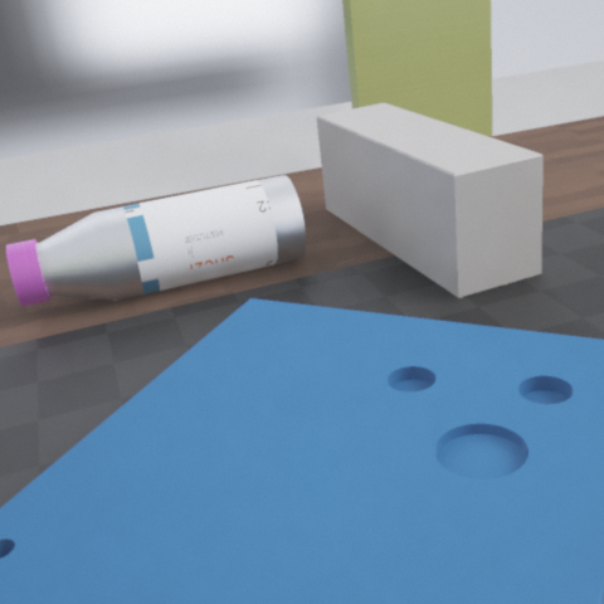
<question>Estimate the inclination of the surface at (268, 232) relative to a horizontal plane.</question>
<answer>83 degrees</answer>
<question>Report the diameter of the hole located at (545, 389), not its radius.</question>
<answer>18 mm</answer>
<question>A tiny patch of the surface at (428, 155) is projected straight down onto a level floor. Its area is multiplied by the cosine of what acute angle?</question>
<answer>1 degree</answer>
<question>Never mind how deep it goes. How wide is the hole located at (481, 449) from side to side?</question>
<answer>27 mm</answer>
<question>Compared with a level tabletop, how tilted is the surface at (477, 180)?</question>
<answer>90 degrees</answer>
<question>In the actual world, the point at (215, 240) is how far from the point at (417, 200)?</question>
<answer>98 mm</answer>
